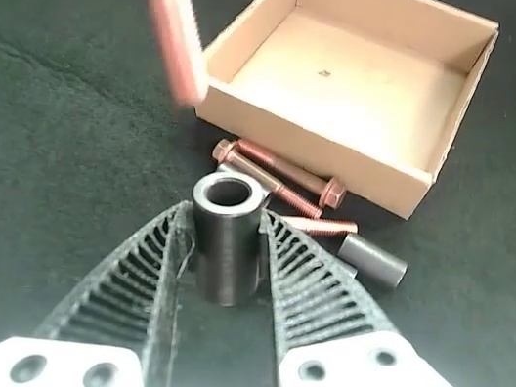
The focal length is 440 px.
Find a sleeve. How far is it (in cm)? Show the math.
Position in the image: (372, 260)
Edge pixels: (364, 275), (379, 248)
Apparent size = sqrt((379 - 364)^2 + (275 - 248)^2) = 31 px
True size ≈ 1.6 cm
Depth = focal length * true size / apparent size = 440 * 1.6 / 31 = 22.7 cm
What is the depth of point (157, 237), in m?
0.114
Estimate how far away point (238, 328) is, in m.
0.224
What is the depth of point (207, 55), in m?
0.296
